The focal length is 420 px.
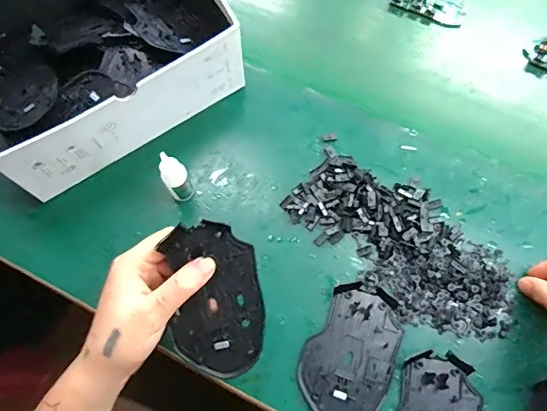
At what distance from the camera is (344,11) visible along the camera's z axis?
512mm

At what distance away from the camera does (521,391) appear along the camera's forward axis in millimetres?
351

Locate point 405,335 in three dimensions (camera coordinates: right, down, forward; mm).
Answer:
(114, 112, 366)

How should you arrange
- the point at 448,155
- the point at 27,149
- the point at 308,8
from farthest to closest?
1. the point at 308,8
2. the point at 448,155
3. the point at 27,149

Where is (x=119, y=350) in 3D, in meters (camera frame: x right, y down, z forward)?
(-0.109, 0.103, 0.300)

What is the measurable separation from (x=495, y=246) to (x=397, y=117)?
0.162 metres

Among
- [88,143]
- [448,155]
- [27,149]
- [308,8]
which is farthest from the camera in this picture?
[308,8]

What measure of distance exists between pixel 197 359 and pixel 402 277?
0.627ft

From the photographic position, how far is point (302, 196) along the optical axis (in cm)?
41.0

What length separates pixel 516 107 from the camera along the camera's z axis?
18.10 inches

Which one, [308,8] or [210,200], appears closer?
[210,200]

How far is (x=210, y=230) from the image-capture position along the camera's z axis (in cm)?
32.0

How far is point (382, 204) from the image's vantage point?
0.396m

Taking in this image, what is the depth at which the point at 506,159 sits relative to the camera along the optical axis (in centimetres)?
43.1

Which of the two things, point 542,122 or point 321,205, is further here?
point 542,122

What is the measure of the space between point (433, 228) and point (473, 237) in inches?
1.53

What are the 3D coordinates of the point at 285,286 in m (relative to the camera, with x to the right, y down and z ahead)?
(0.011, 0.073, 0.384)

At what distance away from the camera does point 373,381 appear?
1.155 feet

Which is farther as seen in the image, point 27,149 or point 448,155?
point 448,155

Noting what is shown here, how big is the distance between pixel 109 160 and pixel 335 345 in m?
0.277

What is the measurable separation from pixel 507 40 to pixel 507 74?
0.048 m

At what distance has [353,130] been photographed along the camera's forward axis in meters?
0.440

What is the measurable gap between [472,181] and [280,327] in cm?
23.5
